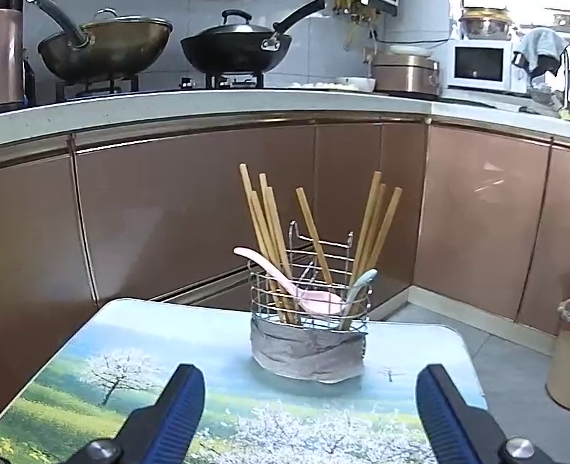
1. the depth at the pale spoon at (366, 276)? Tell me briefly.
I'd estimate 42.4 centimeters.
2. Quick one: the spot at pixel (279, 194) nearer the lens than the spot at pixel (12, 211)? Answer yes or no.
no
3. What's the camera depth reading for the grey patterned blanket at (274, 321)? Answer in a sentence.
I'd need a view that shows the grey patterned blanket, and this one doesn't.
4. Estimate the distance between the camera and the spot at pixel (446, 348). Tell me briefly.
About 52.2 centimeters.
